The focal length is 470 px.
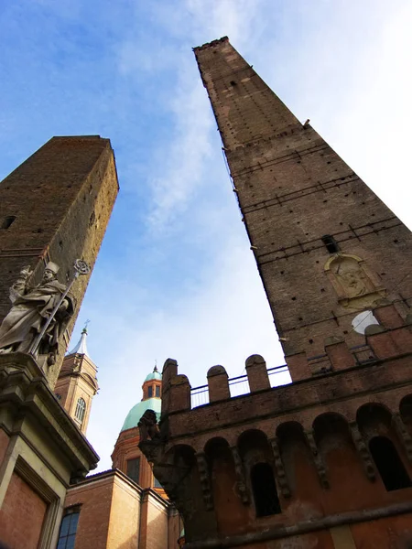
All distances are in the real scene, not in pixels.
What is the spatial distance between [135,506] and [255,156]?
15.4 metres

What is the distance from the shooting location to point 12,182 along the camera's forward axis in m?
12.5

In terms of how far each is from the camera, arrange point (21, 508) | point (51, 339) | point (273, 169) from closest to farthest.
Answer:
point (21, 508) < point (51, 339) < point (273, 169)

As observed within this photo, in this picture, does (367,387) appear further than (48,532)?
Yes

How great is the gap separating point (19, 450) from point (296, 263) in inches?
384

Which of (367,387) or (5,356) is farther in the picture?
(367,387)

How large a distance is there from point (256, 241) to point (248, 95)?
13.2m

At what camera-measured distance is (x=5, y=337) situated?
5926 mm

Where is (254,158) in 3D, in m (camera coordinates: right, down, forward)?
(2.00, -4.74, 19.23)

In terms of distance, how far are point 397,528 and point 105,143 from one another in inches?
561

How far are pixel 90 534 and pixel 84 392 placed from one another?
1504 cm

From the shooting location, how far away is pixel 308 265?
1302cm

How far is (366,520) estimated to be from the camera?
668 cm

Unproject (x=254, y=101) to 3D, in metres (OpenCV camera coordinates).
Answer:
(2.47, -8.91, 24.14)

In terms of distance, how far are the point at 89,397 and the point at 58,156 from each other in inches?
844

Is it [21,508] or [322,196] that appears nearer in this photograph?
[21,508]

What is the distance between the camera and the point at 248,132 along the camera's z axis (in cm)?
2148

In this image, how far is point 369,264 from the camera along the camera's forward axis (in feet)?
40.4

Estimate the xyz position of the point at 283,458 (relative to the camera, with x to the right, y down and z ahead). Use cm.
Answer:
(129, 307, 781)

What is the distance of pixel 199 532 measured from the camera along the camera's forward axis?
742cm

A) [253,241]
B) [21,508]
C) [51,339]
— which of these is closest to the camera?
[21,508]

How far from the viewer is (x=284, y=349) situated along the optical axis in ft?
35.4

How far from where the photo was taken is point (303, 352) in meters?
9.20
